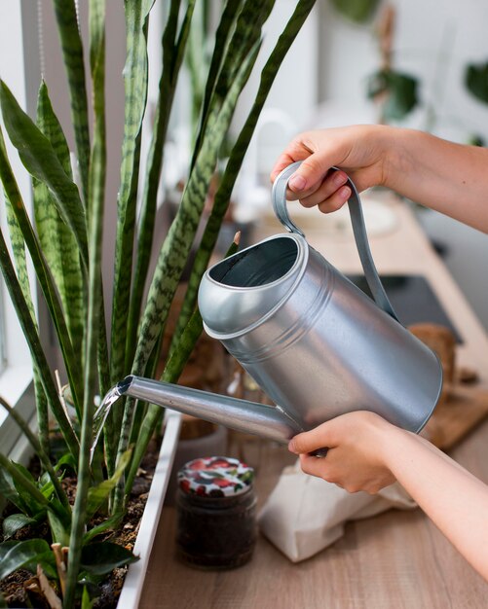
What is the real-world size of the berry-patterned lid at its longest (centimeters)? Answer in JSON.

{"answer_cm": 7.2}

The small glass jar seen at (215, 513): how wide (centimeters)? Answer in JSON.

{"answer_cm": 7.4}

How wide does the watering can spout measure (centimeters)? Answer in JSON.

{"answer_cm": 2.1}

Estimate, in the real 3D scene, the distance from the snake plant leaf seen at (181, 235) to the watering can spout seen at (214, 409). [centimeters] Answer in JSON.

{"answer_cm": 14.6}

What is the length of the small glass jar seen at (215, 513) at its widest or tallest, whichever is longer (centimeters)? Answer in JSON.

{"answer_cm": 10.5}

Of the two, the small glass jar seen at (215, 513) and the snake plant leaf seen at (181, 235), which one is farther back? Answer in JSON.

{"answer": "small glass jar"}

